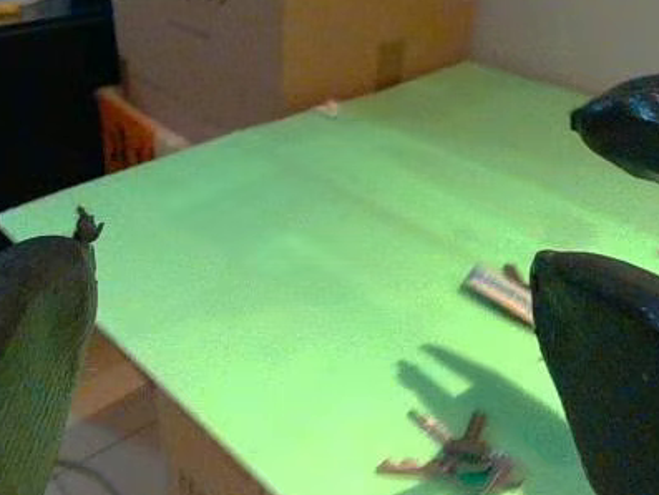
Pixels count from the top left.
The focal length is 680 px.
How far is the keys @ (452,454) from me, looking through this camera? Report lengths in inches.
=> Approx. 12.2 inches.
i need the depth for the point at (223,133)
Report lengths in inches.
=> Approx. 29.3 inches.
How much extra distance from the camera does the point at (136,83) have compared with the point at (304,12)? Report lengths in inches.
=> Approx. 8.8 inches.
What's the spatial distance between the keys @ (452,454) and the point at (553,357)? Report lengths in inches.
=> Approx. 8.9 inches.
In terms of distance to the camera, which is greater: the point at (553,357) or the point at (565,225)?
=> The point at (565,225).
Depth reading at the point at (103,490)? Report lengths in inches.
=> Approx. 34.2 inches.
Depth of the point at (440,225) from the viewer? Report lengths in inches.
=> Approx. 19.2 inches.
